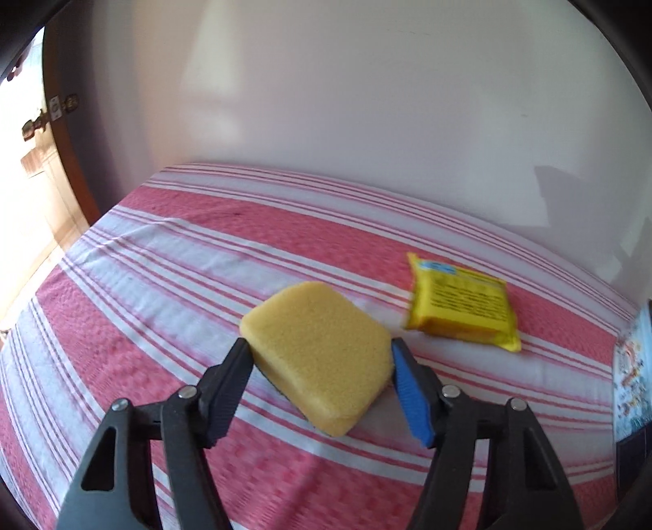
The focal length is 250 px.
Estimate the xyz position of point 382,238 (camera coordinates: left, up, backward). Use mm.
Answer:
(-53, 34, -203)

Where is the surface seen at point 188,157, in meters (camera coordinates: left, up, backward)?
(0.209, 0.196, -0.333)

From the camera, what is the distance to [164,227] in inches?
8.35

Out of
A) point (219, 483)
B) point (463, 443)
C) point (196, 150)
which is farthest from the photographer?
point (196, 150)

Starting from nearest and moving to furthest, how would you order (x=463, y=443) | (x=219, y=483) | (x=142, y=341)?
(x=463, y=443) < (x=219, y=483) < (x=142, y=341)

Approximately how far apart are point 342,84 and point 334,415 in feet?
0.92

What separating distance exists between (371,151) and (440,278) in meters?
0.17

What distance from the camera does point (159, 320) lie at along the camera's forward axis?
0.473 ft

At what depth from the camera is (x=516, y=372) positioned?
0.12m

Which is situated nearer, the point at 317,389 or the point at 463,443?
the point at 463,443

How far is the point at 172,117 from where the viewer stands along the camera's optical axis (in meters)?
0.28

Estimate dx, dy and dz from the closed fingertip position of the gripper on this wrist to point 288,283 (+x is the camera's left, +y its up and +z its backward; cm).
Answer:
(2.0, 3.2, -3.8)

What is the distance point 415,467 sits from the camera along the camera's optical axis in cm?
9.2

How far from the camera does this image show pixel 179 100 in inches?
10.20

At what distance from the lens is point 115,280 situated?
0.17m

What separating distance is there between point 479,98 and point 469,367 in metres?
0.24

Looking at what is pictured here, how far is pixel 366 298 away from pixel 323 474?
11.0cm

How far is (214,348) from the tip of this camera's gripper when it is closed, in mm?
61

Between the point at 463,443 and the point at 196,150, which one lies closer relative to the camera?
the point at 463,443

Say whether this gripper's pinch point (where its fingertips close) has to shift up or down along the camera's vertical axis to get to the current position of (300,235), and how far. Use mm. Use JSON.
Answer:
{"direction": "up", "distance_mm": 70}

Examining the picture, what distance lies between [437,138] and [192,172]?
0.31 m

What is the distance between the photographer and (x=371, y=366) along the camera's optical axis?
10.4 centimetres

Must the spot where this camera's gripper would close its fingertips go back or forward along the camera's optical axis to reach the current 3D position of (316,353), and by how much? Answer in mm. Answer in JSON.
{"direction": "back", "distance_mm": 25}

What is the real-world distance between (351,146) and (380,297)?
0.602 ft

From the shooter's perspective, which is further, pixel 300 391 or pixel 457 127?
pixel 457 127

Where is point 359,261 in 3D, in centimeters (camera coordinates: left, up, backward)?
(-3.0, 1.3, -18.4)

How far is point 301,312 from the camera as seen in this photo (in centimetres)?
11.8
